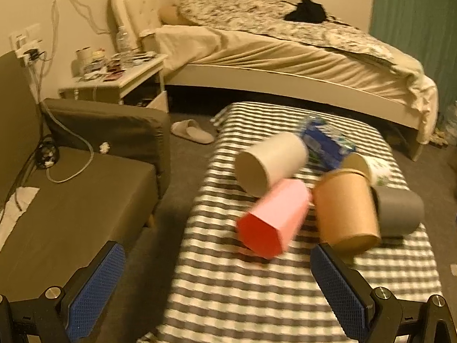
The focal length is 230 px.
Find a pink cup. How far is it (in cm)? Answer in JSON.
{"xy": [276, 219], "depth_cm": 23.5}
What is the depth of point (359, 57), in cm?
98.1
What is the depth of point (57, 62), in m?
0.802
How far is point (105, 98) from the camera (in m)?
0.856
